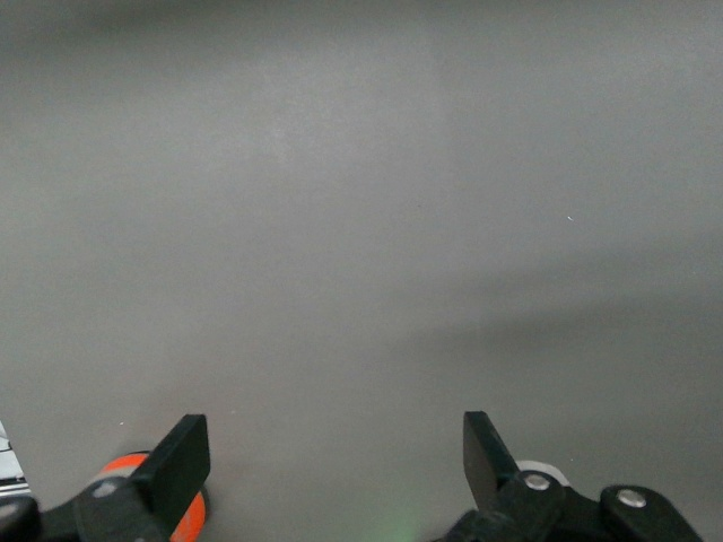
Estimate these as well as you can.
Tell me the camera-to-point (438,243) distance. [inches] around 22.8 inches
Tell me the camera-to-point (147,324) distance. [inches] around 25.3 inches
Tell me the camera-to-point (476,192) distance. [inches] around 22.1 inches
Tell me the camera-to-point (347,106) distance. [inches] around 21.8 inches
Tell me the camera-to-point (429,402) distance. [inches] around 24.7 inches
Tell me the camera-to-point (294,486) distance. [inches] around 26.7 inches
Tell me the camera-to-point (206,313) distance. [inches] around 24.8 inches
